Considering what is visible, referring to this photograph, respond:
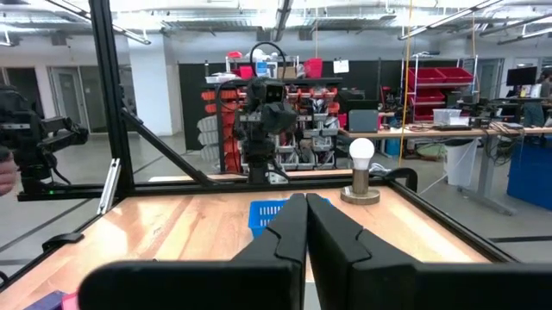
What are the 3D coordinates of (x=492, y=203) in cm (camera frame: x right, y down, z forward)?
(195.5, 42.9, 250.7)

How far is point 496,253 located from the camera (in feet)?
1.41

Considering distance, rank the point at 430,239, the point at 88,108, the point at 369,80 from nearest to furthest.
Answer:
the point at 430,239 → the point at 369,80 → the point at 88,108

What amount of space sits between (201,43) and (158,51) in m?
0.73

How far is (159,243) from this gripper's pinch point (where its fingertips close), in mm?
480

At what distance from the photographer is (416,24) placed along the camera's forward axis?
434.1cm

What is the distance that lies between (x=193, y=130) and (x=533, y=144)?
11.806 feet

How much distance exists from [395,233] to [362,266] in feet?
1.70

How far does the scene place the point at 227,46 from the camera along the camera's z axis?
4.68m

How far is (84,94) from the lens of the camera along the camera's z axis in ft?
15.00

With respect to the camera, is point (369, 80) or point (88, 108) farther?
point (88, 108)

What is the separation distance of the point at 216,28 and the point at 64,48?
7.940 feet

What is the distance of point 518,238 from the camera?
1.99 metres

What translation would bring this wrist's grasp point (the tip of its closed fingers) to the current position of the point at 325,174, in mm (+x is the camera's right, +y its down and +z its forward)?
(135, 36, 733)

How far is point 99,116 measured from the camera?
464.3cm

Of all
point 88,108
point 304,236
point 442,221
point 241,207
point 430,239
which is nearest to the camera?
point 304,236

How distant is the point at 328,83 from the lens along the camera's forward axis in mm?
2251

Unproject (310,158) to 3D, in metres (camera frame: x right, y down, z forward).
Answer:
(0.280, 0.021, 2.394)

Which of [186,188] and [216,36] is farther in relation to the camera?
[216,36]

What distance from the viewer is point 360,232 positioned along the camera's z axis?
0.234 feet

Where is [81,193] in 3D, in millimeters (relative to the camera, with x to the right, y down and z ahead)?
(-526, 99, 743)

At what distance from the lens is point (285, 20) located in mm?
4263

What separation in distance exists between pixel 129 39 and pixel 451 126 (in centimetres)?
483.6

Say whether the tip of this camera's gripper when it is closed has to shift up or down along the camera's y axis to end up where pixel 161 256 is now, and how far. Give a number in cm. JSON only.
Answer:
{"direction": "down", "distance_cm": 14.8}

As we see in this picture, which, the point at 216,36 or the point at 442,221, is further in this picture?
the point at 216,36

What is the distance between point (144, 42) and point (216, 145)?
3.06 m

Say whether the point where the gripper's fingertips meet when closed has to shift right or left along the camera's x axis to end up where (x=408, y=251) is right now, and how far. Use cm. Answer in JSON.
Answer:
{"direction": "right", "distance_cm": 20.7}
